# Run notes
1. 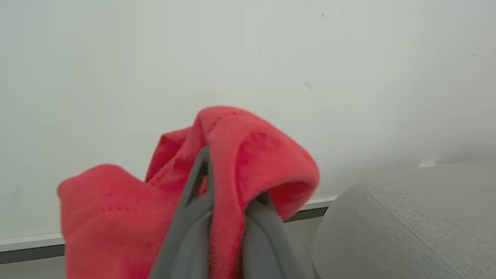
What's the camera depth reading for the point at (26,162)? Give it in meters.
0.583
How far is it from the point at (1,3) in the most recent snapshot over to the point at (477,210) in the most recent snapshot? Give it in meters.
0.869
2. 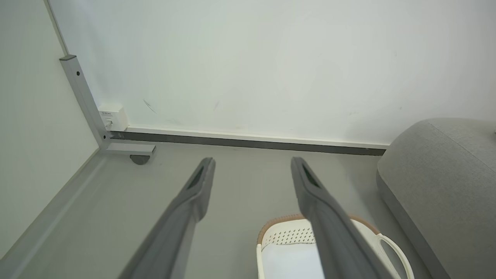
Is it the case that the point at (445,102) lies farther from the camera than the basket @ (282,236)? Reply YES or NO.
YES.
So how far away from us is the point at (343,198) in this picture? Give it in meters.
0.697
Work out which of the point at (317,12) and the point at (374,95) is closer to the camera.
point at (317,12)
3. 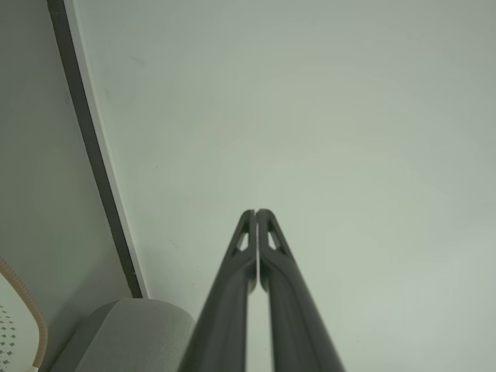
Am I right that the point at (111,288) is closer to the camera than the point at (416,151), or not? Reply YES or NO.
NO.
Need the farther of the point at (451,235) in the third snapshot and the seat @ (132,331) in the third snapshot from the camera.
point at (451,235) in the third snapshot
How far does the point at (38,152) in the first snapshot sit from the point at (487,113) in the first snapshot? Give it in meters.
1.373
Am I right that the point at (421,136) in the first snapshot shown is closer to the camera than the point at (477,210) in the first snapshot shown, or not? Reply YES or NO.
NO.
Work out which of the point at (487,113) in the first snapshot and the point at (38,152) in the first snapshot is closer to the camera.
point at (38,152) in the first snapshot
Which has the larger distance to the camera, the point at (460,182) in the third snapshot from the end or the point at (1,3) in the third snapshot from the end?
point at (460,182) in the third snapshot from the end
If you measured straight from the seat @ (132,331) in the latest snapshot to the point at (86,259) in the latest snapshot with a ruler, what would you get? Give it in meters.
0.267
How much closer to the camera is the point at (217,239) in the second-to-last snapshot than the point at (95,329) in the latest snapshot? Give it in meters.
0.082
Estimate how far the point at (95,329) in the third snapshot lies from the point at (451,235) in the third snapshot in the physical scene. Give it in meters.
1.114
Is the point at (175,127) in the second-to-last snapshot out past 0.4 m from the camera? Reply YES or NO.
YES.
